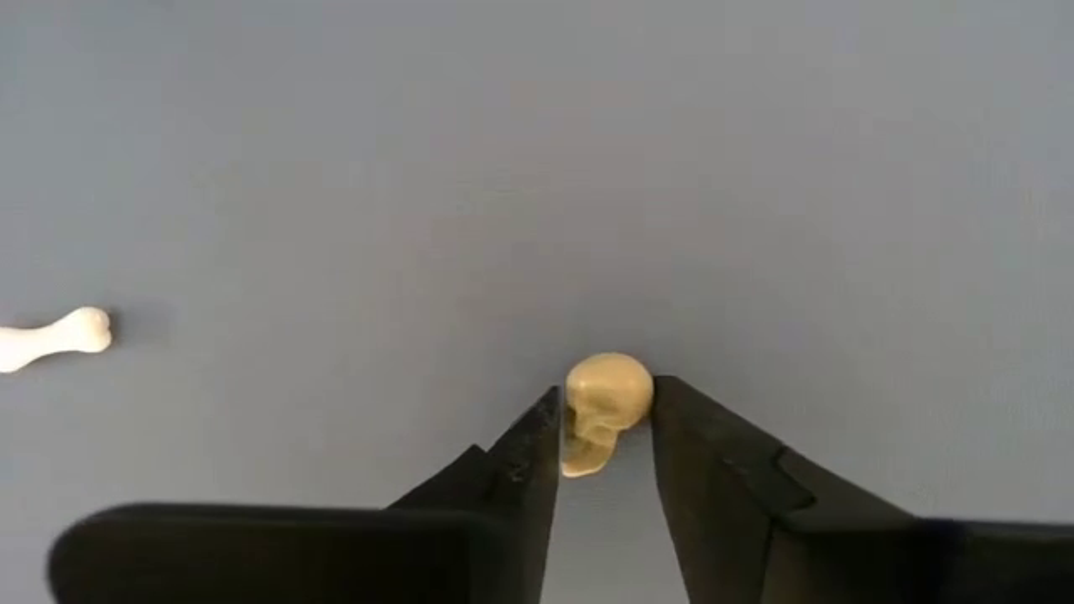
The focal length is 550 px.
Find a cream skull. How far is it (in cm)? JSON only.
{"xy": [606, 405], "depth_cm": 9.8}
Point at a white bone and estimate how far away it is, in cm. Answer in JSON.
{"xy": [54, 338], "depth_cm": 10.9}
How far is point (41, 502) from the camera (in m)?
0.114
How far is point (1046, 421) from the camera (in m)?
0.104
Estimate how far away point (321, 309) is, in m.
0.110
